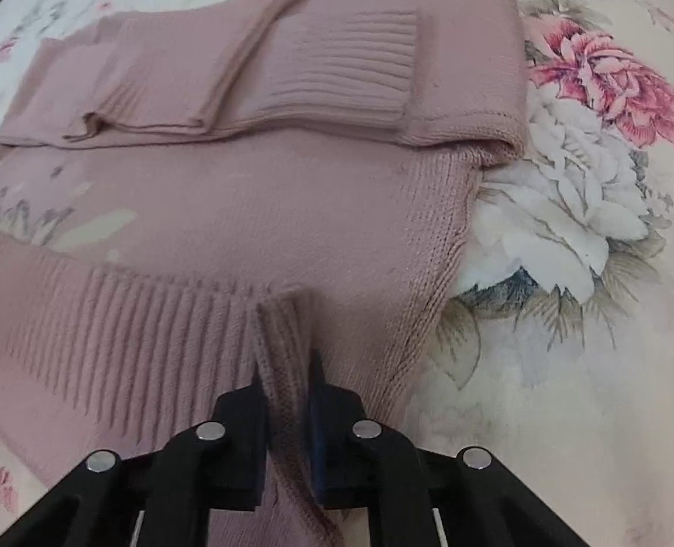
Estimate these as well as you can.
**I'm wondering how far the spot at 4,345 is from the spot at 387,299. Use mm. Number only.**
242

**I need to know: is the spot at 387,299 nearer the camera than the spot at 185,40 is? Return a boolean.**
true

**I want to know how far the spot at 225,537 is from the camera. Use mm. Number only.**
110

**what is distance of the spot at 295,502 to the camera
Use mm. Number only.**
100

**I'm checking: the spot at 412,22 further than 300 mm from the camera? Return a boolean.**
false

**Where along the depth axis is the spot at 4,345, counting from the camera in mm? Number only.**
157

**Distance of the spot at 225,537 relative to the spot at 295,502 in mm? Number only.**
44

